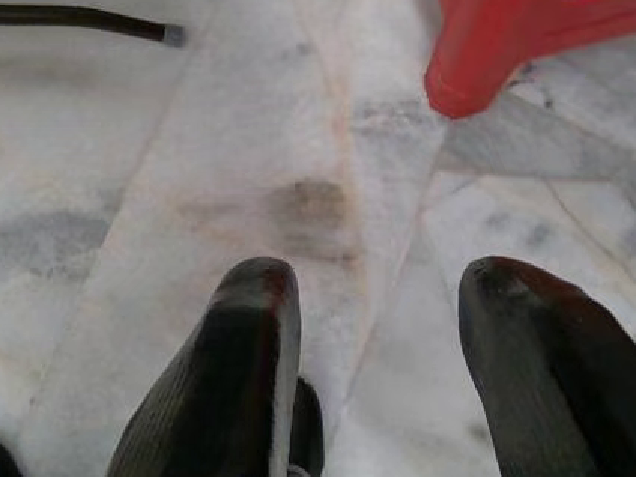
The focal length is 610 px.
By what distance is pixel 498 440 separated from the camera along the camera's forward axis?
0.292 ft

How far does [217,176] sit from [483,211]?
1.010 ft

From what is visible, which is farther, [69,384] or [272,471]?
[69,384]

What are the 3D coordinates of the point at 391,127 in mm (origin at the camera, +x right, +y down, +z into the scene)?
(86, -130, 718)

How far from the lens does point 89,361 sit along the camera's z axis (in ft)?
2.171

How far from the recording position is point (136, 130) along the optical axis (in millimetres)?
715

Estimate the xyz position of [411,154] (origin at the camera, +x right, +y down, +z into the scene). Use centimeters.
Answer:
(10.8, -9.7, 71.2)

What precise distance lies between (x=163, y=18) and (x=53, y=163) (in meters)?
0.222

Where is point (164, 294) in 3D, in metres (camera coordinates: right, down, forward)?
(-0.172, 0.063, 0.678)

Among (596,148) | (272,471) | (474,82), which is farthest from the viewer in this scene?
(596,148)

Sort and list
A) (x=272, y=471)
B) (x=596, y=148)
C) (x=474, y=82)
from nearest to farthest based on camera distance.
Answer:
(x=272, y=471)
(x=474, y=82)
(x=596, y=148)

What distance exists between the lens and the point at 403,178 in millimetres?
707

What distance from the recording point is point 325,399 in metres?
0.660

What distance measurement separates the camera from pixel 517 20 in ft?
1.804

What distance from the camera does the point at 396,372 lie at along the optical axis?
0.665 metres

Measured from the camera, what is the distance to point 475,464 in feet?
2.129

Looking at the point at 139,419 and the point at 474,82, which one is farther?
the point at 474,82

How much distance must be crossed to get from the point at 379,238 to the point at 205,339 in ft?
2.061

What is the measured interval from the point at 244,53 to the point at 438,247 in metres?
0.327

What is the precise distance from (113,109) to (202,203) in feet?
0.530

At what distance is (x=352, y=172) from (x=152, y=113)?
0.248 meters

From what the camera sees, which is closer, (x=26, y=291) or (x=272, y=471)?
(x=272, y=471)

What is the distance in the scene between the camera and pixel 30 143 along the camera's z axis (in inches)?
27.99
